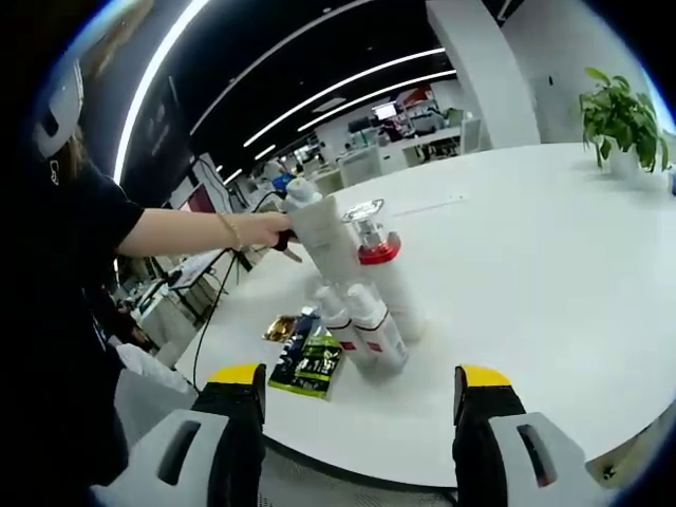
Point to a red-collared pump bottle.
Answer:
(377, 275)

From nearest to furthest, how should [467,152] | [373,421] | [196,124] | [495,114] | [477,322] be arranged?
1. [373,421]
2. [477,322]
3. [467,152]
4. [495,114]
5. [196,124]

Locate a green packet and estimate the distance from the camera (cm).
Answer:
[312,362], 28.3 cm

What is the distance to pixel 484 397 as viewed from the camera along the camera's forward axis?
0.066 m

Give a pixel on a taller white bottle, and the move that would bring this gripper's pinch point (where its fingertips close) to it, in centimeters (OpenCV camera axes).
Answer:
(317, 226), offset (-4.4, -9.2, 8.4)

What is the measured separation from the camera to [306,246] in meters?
0.230

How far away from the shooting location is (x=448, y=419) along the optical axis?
0.155 meters

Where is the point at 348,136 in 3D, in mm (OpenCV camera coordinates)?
(-85, -3208, 4975)

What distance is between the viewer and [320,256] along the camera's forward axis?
0.754 feet

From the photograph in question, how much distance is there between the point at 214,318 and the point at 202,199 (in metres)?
0.449

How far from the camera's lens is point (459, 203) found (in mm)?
500

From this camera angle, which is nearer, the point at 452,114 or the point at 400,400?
the point at 400,400

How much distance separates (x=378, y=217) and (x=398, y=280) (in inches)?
2.45

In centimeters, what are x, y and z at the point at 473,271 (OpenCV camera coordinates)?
(18.3, 1.2, 29.9)

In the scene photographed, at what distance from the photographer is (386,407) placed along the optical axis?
0.195 metres

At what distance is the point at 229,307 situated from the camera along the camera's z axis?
1.874 feet

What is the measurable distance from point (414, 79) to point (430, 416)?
607.5 centimetres

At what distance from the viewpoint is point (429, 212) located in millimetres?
527

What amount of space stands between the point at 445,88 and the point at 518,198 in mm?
5630

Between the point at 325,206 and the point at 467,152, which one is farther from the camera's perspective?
the point at 467,152
